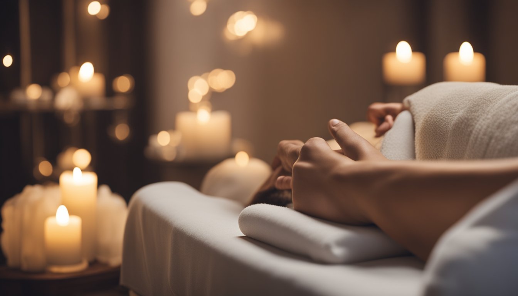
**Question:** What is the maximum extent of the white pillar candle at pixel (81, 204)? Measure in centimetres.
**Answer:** 18

